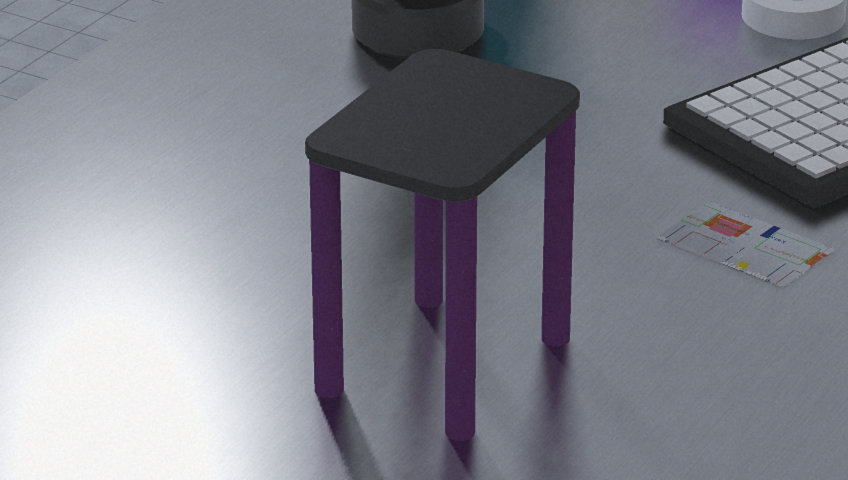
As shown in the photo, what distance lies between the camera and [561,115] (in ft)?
5.116

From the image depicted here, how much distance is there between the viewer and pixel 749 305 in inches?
66.17

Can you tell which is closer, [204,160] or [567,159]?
[567,159]

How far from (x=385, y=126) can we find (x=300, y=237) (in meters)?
0.213

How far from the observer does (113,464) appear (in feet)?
5.085

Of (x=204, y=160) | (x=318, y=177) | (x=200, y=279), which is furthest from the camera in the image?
(x=204, y=160)

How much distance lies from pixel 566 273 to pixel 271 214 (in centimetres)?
21.9

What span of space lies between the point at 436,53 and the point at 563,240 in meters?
0.118

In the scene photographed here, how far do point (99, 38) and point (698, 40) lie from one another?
1.879 metres

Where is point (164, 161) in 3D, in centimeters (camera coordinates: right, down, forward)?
(-15.3, -4.6, 182.1)

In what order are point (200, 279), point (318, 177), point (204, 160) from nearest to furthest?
point (318, 177), point (200, 279), point (204, 160)

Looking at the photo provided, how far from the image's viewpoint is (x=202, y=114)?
6.141 ft

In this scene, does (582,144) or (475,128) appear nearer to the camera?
(475,128)

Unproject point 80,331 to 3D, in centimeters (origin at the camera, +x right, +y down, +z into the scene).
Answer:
(-18.4, 4.9, 165.8)

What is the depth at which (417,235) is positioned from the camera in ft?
5.444

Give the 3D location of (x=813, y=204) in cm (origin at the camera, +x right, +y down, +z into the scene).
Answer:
(22.3, -2.0, 176.8)

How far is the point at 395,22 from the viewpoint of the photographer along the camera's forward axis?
6.298ft

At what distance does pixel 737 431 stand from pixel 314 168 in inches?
10.06

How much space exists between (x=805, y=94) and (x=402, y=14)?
25.5cm

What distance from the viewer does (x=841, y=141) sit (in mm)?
1806

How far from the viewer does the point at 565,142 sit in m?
1.583

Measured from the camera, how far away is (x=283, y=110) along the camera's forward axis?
187.6 cm
